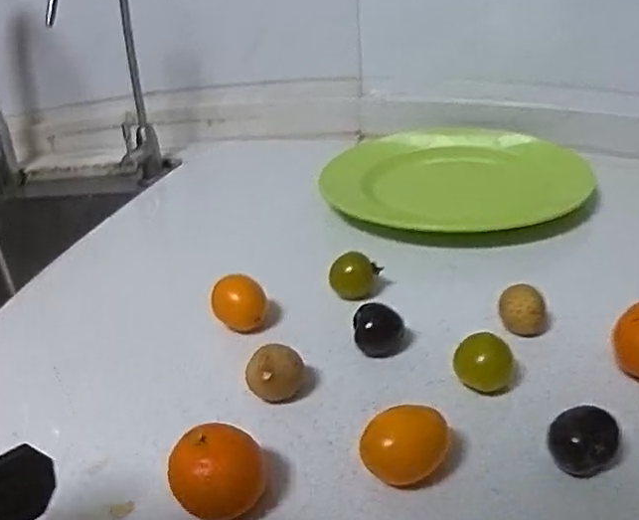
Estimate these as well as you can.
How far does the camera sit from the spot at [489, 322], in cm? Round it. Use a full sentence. Seen from the camera, the spot at [489, 322] lies at a depth of 33 centimetres.
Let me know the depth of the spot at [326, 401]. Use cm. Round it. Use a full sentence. From the viewpoint of this photo, the spot at [326, 401] is 29 centimetres away.
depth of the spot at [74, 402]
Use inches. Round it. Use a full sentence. The spot at [74, 402] lies at roughly 13 inches from the camera.
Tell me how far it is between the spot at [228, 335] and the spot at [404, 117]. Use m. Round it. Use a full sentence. Between the spot at [228, 335] and the spot at [404, 117], the distance is 0.36 metres.
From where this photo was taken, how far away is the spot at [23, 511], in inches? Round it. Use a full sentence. The distance between the lens and the spot at [23, 511] is 5 inches.
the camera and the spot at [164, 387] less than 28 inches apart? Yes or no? yes
